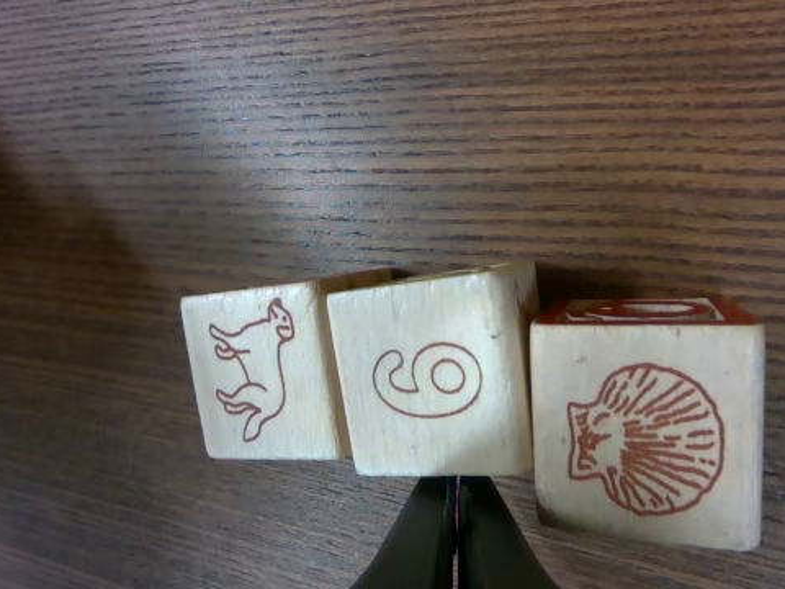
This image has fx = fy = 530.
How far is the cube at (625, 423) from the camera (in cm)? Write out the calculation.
True size ≈ 2.8 cm
Opposite edges: (533, 423), (762, 423)
Size in pixels = 762 - 533 = 229 px
Depth = focal length * true size / size in pixels = 530 * 2.8 / 229 = 6.5 cm
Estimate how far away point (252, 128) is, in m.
0.12
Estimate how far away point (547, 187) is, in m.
0.10
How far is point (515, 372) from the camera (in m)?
0.07
